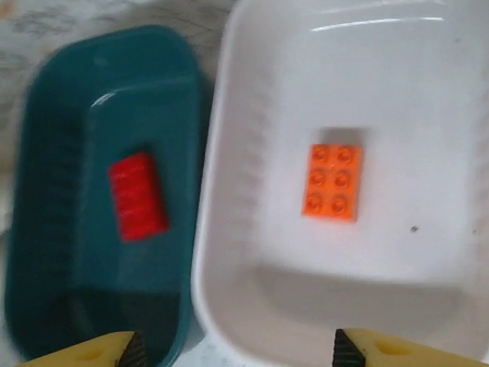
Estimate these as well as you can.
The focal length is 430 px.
From the camera's perspective, is 'to the right of the orange brick @ (333, 180)' a wrong description of where the red brick @ (136, 197) is?

yes

Shifting the gripper to the camera's right: is that moving closer to the orange brick @ (333, 180)?

yes

To slide the red brick @ (136, 197) to the horizontal centre of the photo, which way should it move, right or left?

right

